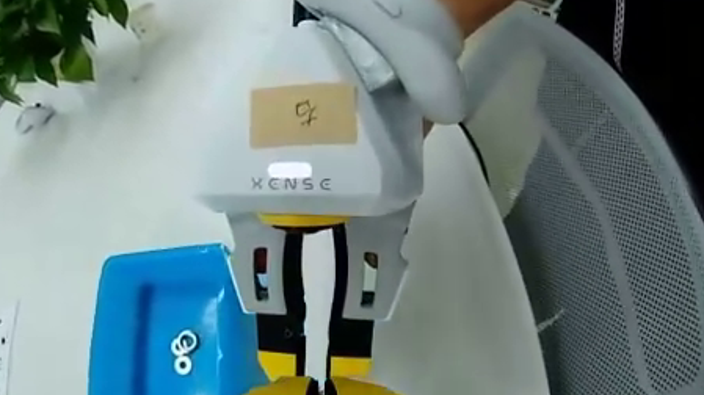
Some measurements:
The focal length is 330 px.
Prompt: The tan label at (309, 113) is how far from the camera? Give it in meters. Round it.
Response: 0.07 meters

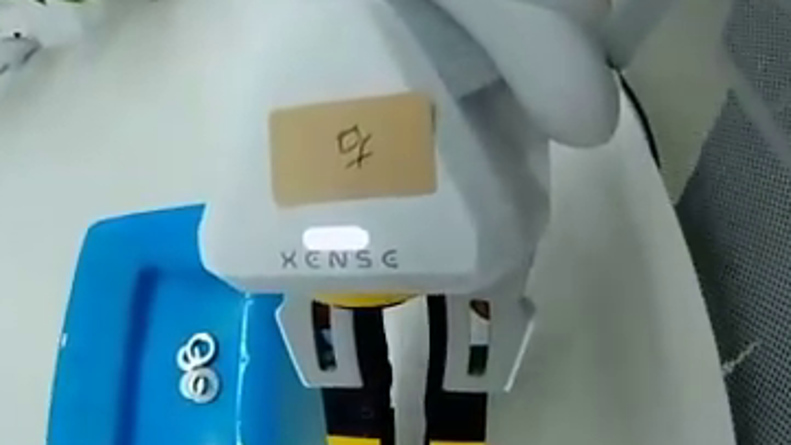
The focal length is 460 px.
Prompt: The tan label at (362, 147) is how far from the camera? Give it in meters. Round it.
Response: 0.07 meters

